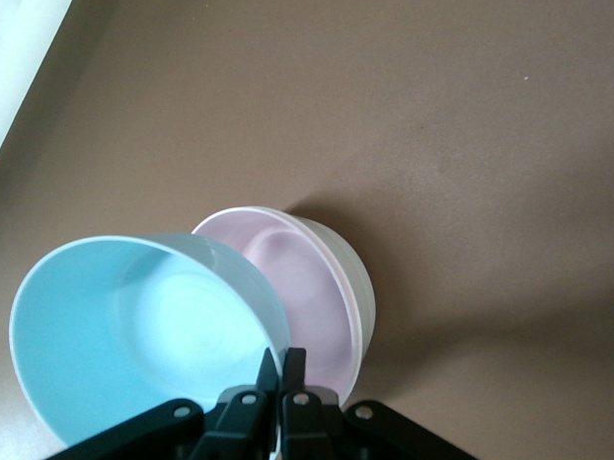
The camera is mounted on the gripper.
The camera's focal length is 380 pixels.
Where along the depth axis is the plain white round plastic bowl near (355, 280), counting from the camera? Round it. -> The plain white round plastic bowl near (355, 280) sits about 0.19 m away.
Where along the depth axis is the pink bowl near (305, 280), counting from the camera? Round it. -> The pink bowl near (305, 280) sits about 0.23 m away.
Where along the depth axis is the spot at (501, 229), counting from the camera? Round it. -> The spot at (501, 229) sits about 0.18 m away.
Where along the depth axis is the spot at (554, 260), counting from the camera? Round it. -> The spot at (554, 260) sits about 0.17 m away.
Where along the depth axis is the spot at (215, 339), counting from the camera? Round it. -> The spot at (215, 339) sits about 0.19 m away.
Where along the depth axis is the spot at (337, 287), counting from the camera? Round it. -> The spot at (337, 287) sits about 0.22 m away.
